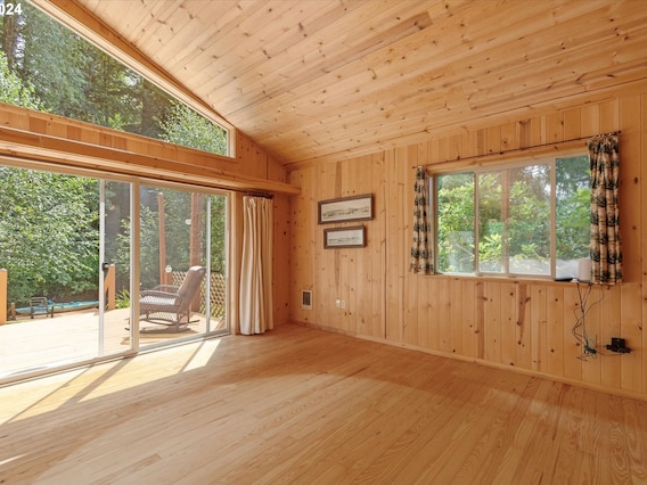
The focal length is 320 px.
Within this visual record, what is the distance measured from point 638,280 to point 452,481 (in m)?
2.19

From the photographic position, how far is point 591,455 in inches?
70.0

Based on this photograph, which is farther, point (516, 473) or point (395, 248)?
point (395, 248)

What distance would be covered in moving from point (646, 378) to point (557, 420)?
0.94m

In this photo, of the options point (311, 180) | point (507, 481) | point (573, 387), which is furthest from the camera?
point (311, 180)

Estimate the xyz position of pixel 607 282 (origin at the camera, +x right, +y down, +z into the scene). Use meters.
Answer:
(2.23, 0.32, 2.46)

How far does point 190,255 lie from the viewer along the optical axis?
416 cm

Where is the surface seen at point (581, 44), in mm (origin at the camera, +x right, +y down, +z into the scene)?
(1816, -1391, 2211)

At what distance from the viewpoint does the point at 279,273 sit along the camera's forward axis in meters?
5.07

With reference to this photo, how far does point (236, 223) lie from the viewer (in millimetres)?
4543

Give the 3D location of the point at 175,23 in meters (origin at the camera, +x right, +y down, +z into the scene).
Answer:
(-1.34, -2.00, 2.99)

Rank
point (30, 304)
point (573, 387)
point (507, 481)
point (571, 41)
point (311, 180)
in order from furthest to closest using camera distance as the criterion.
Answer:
point (311, 180) > point (30, 304) > point (573, 387) > point (571, 41) > point (507, 481)

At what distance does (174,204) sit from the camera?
3999 millimetres

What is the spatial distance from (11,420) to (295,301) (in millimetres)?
3272

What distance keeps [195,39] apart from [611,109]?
3.69 meters

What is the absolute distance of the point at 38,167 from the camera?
10.0ft

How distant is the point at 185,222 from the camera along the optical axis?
4.11 meters

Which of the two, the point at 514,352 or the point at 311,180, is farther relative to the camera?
the point at 311,180

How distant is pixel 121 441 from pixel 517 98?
12.9 feet

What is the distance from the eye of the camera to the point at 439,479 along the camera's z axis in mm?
1628

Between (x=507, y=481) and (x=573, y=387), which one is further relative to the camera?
(x=573, y=387)

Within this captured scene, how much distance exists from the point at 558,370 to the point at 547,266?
92cm

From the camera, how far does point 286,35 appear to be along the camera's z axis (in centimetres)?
278
